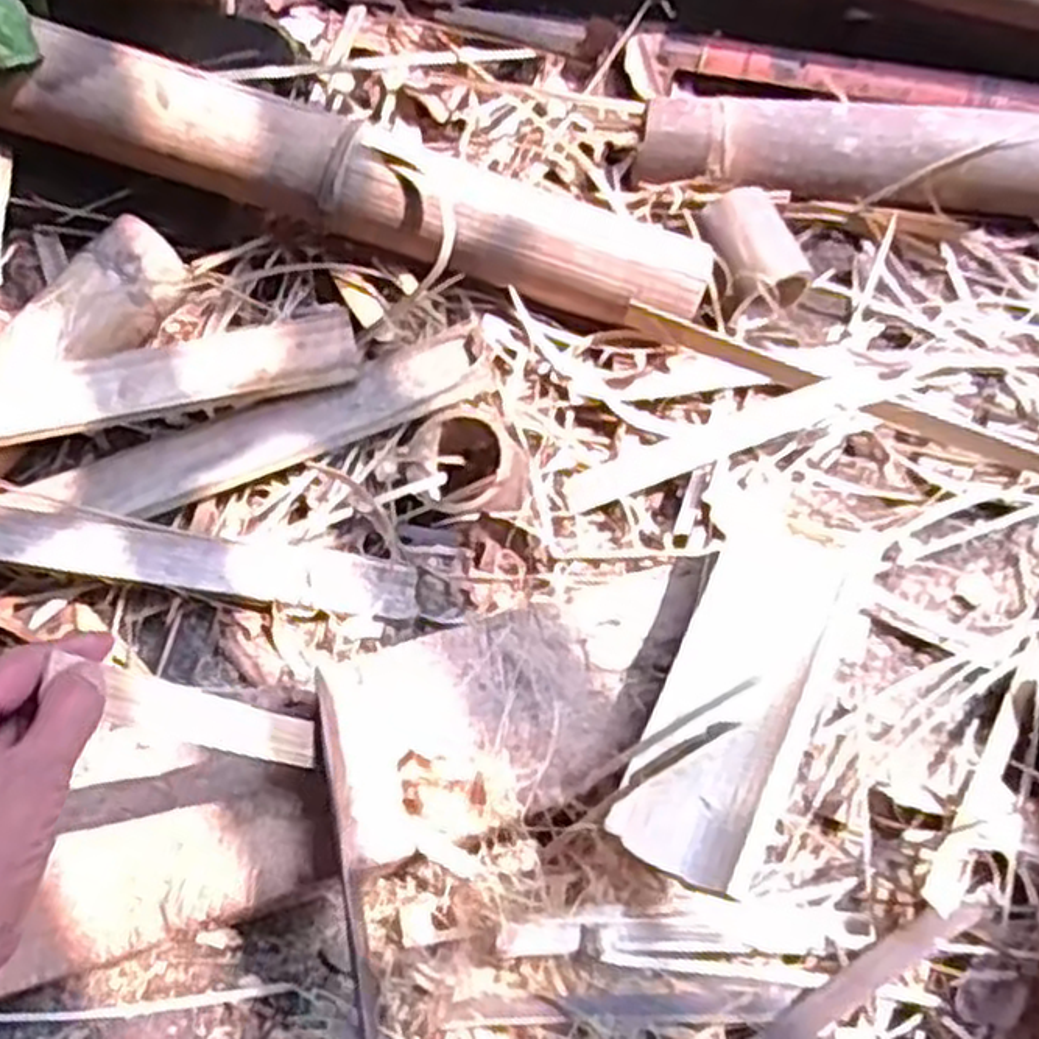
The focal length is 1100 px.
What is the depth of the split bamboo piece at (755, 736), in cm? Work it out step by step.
Edge pixels: (814, 543), (667, 875)
Physical size ≈ 20.5 cm
Apparent size = √((814 − 667)² + (875 − 543)²) = 363 px
Distance from the camera = focal length × physical size / apparent size = 1100 × 20.5 / 363 = 62.1 cm
